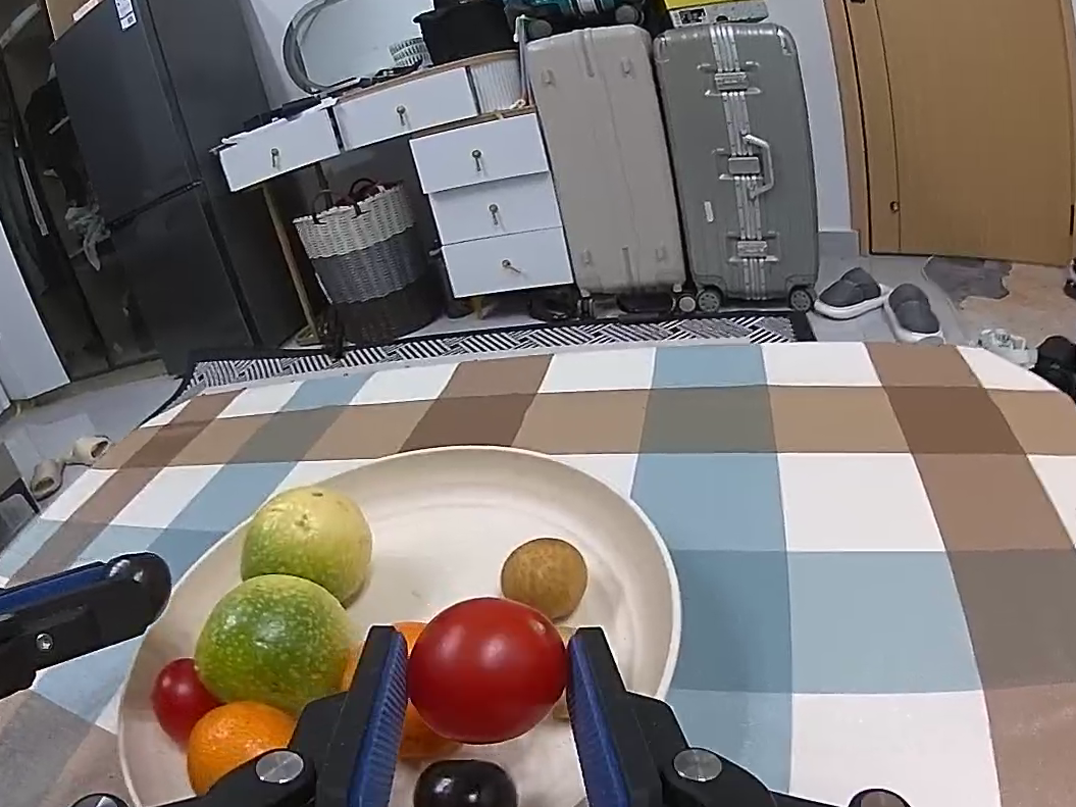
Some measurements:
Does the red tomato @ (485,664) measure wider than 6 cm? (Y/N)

N.

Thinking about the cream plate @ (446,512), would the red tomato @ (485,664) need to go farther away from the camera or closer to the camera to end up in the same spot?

farther

